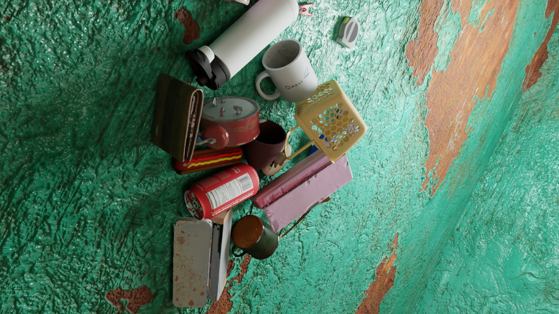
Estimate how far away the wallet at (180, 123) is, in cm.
63.7
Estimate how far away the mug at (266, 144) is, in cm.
84.0
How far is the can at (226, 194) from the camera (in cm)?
79.5
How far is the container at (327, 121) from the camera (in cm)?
83.8
